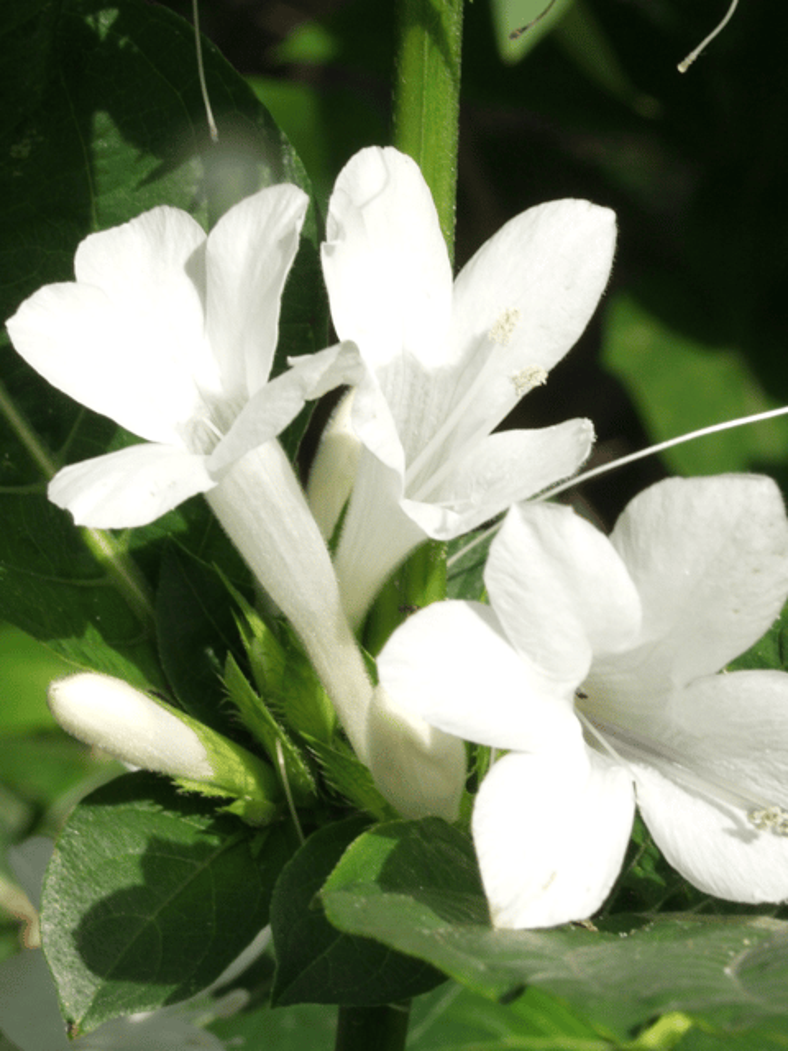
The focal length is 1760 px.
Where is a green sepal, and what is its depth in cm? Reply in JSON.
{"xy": [284, 672], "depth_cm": 18.5}
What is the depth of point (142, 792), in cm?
18.7
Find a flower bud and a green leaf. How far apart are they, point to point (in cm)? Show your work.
Flower bud: at (160, 739), depth ~ 18.0 cm
Green leaf: at (150, 899), depth ~ 17.9 cm
Difference in the image plane ~ 1.6 cm
Depth difference = 18.0 - 17.9 = 0.1 cm
Total distance = sqrt(difference in the image plane**2 + depth difference**2) = sqrt(1.6**2 + 0.1**2) = 1.6 cm
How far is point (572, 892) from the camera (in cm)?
15.2
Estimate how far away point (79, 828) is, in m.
0.181
